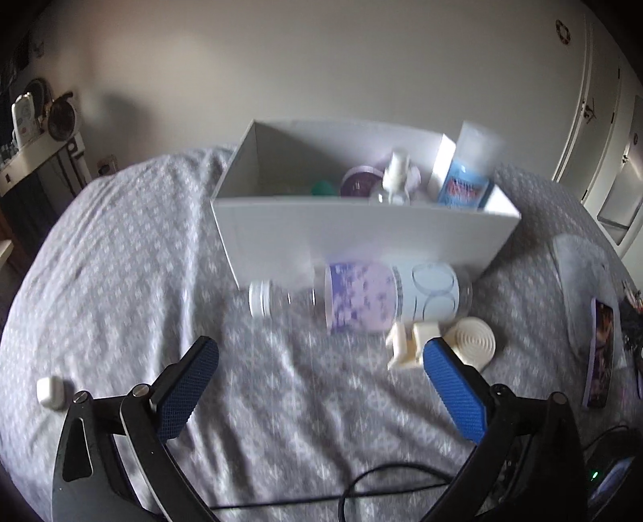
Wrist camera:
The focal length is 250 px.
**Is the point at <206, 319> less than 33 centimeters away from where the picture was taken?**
Yes.

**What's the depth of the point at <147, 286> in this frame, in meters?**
0.249 meters.

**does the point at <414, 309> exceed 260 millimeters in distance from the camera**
No.

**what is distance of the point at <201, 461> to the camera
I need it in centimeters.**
14.3 centimeters.

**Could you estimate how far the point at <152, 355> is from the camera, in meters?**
0.193 meters.

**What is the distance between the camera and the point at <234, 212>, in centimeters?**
17.4 centimeters.

